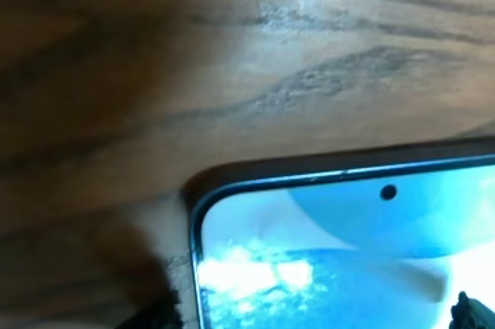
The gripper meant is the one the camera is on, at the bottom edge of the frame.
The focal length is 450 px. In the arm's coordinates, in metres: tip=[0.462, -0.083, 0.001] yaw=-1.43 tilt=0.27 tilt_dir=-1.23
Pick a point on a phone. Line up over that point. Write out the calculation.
Phone: at (345, 240)
Spot straight below the gripper: (296, 323)
Gap right in the image ≈ 0.010 m
Gap up in the image ≈ 0.020 m
Image right, in the arm's axes = (cos(yaw), sin(yaw)) = (cos(-1.43), sin(-1.43)) = (0.140, -0.990)
Image up, in the arm's axes = (-sin(yaw), cos(yaw)) = (0.990, 0.140)
Move = gap right · image right + gap up · image up = 0.010 · (0.140, -0.990) + 0.020 · (0.990, 0.140) = (0.021, -0.007) m
New position = tip + move = (0.462, -0.083) + (0.021, -0.007) = (0.483, -0.090) m
Length of the move = √(0.021² + (-0.007)²) = 0.022 m
Lined up already (within 0.02 m)? 0.022 ≥ 0.02, so no
